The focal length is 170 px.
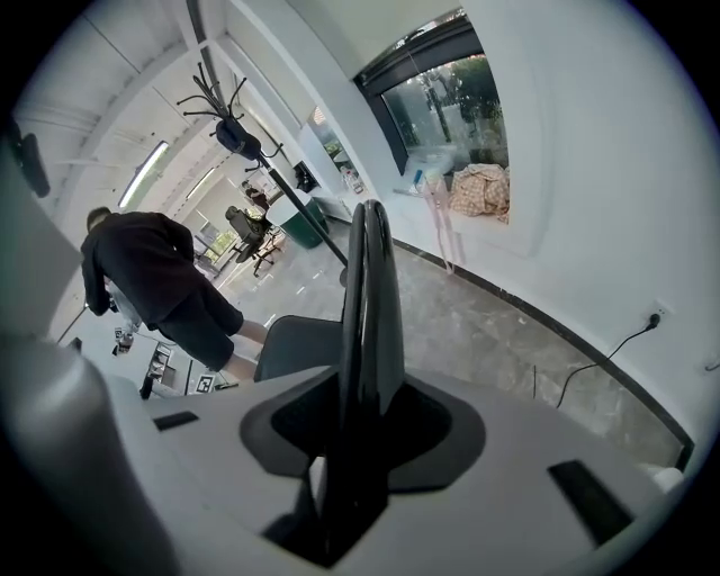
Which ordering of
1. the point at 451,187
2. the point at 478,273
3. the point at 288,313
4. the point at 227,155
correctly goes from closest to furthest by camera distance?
the point at 451,187, the point at 478,273, the point at 288,313, the point at 227,155

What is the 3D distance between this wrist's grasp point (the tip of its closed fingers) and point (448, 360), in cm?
81.4

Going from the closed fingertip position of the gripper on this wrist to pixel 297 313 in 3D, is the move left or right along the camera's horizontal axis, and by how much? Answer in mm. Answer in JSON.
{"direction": "left", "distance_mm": 585}

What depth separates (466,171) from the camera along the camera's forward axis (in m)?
0.599

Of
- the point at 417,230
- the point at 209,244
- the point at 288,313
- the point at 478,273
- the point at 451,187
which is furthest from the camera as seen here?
the point at 209,244

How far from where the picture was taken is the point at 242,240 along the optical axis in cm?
247.8

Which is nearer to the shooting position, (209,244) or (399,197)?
(399,197)

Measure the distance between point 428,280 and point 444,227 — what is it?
38.4 centimetres

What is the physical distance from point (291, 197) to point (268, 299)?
4.892ft

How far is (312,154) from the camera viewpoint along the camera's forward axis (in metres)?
1.382

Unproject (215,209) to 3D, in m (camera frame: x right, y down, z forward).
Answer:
(-4.492, -2.246, 4.051)

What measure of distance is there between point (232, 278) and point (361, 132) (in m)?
4.401

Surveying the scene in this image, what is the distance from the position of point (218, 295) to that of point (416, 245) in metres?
1.278

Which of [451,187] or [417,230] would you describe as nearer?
[451,187]

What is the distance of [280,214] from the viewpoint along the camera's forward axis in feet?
6.820

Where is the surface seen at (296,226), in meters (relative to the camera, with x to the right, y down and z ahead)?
(-0.776, -0.671, 1.912)

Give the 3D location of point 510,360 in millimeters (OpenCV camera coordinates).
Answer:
(665, 349, 573)

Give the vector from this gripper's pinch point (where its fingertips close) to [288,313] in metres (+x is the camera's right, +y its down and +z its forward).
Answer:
(-0.710, 0.252, 1.483)

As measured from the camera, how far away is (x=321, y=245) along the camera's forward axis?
2.095m

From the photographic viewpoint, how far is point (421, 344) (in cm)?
83.4

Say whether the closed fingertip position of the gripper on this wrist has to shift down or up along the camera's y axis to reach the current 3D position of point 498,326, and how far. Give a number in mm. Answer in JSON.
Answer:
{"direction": "down", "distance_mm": 163}

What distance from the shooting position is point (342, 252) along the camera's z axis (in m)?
1.739

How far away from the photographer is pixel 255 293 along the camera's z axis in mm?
2306

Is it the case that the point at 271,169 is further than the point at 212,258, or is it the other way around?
the point at 212,258

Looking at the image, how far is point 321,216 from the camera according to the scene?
209.8 cm

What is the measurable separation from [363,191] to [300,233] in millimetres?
1075

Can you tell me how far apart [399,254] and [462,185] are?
0.774 m
